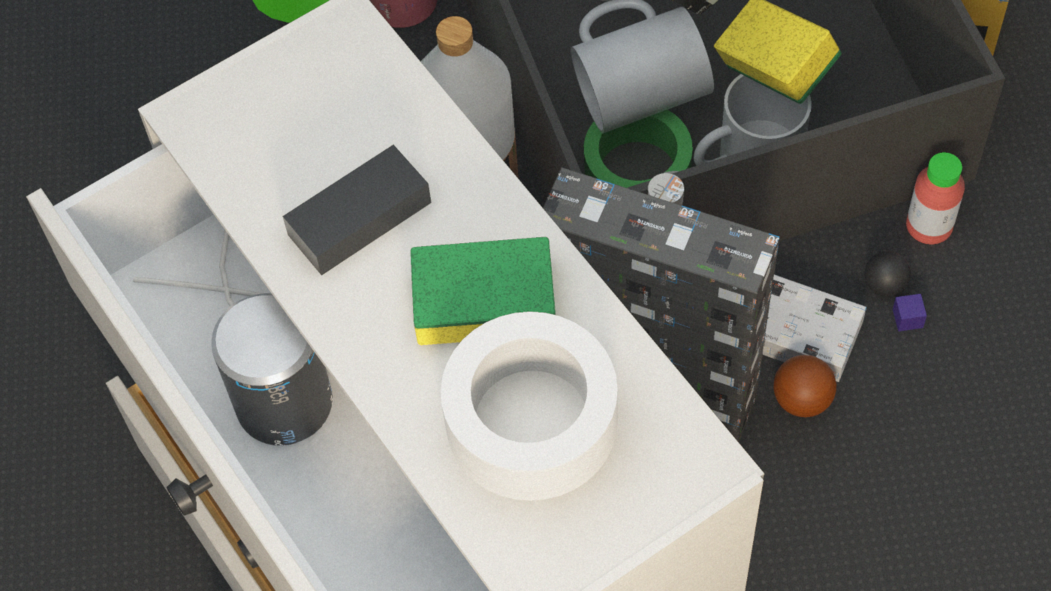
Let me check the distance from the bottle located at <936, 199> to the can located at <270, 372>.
About 0.73m.
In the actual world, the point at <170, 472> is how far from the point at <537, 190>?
About 0.49m.
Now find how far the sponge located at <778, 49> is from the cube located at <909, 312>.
About 0.27m.
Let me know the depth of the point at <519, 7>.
About 2.04m.
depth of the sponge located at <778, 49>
About 1.83m.
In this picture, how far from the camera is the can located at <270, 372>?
About 1.38m.
